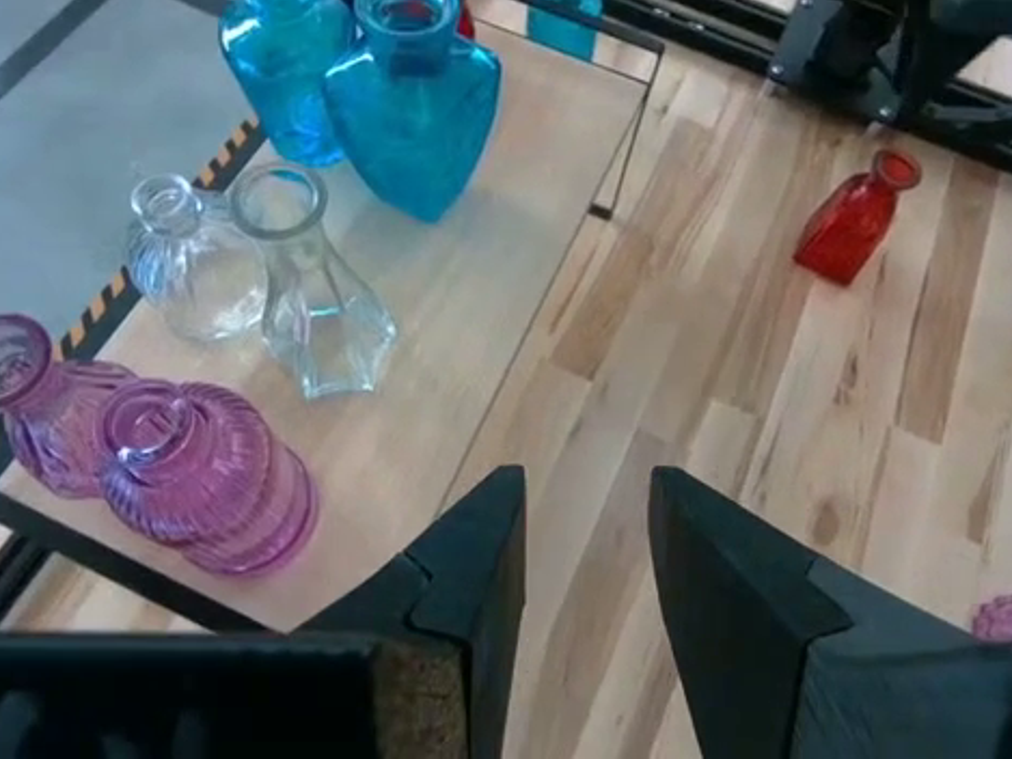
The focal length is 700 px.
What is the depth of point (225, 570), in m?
0.301
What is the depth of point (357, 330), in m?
0.343
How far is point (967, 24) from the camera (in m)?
0.380
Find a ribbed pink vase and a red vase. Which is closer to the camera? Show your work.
Ribbed pink vase: pixel (210, 490), depth ≈ 24.4 cm
Red vase: pixel (846, 227), depth ≈ 55.3 cm
Depths: 24.4 < 55.3
Closer: ribbed pink vase
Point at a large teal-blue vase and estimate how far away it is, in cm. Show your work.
Pixel: (411, 89)
Edges: (337, 64), (490, 123)
Apparent size = √((490 - 337)² + (123 - 64)²) = 164 px
Physical size ≈ 7.9 cm
Distance = focal length · physical size / apparent size = 700 · 7.9 / 164 = 33.7 cm
